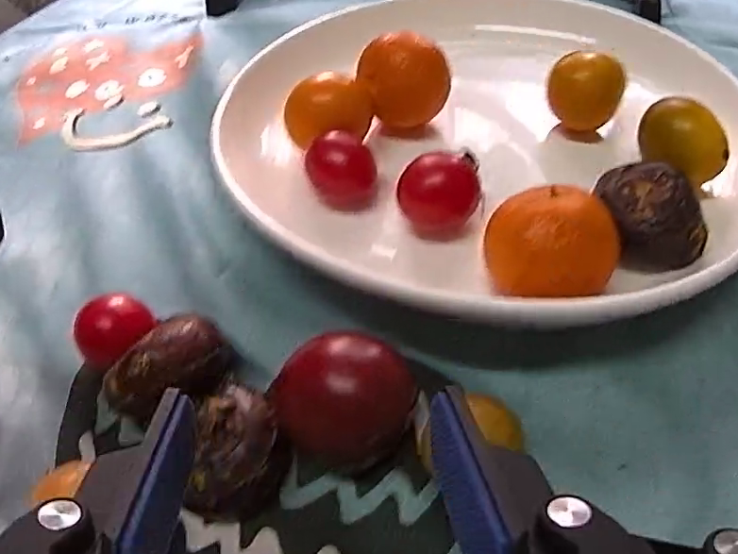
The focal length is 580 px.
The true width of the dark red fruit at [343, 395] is 3.8 centimeters.
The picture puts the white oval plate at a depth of 31.7 centimeters.
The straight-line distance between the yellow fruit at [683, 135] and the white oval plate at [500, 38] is 15.2 centimeters.
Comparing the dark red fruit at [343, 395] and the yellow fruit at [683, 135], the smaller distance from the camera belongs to the dark red fruit.
